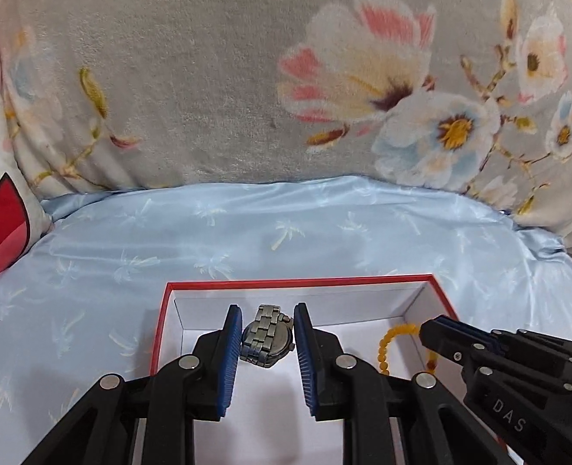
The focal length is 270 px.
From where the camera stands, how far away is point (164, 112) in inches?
10.54

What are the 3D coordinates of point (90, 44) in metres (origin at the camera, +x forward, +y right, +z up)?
(0.178, -0.209, 0.214)

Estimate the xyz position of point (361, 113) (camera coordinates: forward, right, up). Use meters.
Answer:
(0.301, 0.096, 0.148)

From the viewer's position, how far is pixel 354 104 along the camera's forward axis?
29.1 centimetres

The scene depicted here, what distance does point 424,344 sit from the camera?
150mm

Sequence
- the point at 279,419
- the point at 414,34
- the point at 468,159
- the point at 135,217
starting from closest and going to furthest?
the point at 279,419, the point at 414,34, the point at 135,217, the point at 468,159

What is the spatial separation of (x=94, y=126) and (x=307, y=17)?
0.284m

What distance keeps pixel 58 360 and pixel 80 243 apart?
14.4 centimetres

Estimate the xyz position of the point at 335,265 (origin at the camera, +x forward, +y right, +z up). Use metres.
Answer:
(0.286, 0.054, -0.036)

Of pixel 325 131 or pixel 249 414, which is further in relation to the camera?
pixel 325 131

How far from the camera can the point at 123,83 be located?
0.227m

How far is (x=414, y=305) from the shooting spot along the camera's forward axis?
0.794ft

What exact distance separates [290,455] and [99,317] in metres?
0.209

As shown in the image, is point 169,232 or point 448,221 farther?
point 448,221

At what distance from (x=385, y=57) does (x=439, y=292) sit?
0.254 meters

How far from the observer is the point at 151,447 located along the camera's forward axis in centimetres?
3.7

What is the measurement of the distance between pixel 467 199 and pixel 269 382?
1.551 ft

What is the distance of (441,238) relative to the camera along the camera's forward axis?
1.088 feet

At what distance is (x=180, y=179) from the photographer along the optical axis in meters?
0.341

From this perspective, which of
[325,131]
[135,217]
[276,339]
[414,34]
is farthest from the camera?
[325,131]

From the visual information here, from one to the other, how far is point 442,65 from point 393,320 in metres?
0.308

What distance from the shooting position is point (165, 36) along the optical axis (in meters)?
0.199

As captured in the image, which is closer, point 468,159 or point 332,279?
point 332,279
